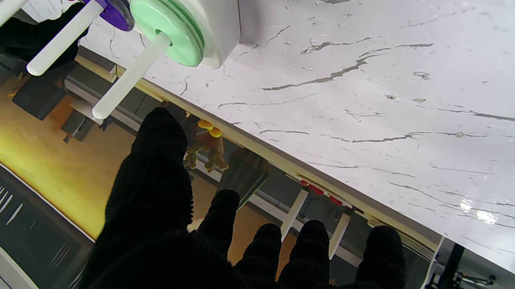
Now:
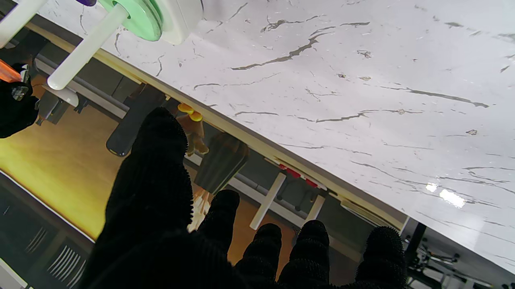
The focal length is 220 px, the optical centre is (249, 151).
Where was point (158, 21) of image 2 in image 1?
[201, 48]
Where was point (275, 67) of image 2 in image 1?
[312, 88]
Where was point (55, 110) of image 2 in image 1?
[82, 127]
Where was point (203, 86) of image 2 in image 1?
[228, 105]
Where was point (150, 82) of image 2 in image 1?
[172, 100]
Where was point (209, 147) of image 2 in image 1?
[229, 163]
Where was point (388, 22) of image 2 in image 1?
[457, 43]
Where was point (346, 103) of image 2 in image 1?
[391, 124]
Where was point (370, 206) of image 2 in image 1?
[400, 226]
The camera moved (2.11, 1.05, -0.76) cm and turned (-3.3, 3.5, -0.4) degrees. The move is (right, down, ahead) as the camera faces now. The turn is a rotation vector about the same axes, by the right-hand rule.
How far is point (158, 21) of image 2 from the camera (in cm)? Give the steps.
Match in image 1: (201, 48)
Lens distortion: small
With the camera's turn undone = (201, 48) rotated by (3.3, -3.5, 0.4) degrees = (186, 30)
Shift in x = 186 - 158 = 28 px
Pixels from centre = 186 - 249 = -63 px
Depth = (focal length · move right - pixels from centre · move ahead) / shift = (220 · 2.11 - (-63) · (-0.76)) / 28 = (464.2 - 47.88) / 28 = 416.32 / 28 = 14.9 cm
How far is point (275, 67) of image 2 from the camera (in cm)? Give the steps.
Match in image 1: (312, 88)
Lens distortion: small
With the camera's turn undone = (312, 88) rotated by (3.3, -3.5, 0.4) degrees = (299, 76)
Shift in x = 299 - 275 = 24 px
Pixels from centre = 299 - 249 = 50 px
Depth = (focal length · move right - pixels from centre · move ahead) / shift = (220 · 2.11 - 50 · (-0.76)) / 24 = (464.2 - (-38)) / 24 = 502.2 / 24 = 20.9 cm
